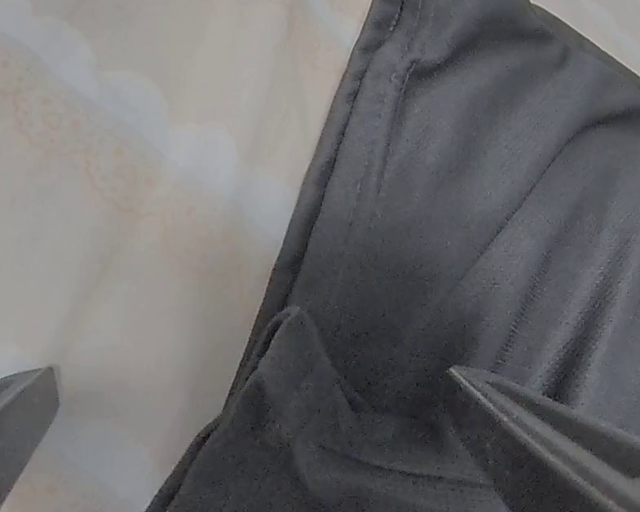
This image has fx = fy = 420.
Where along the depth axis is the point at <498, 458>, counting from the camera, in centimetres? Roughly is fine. approx. 8 centimetres
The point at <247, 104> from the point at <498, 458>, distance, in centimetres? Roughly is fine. approx. 11 centimetres
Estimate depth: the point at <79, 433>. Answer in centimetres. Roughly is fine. approx. 9 centimetres
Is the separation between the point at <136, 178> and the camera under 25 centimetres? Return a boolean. true
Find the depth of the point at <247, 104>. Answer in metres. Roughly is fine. approx. 0.12 metres
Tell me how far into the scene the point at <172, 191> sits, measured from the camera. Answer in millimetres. approx. 108 millimetres
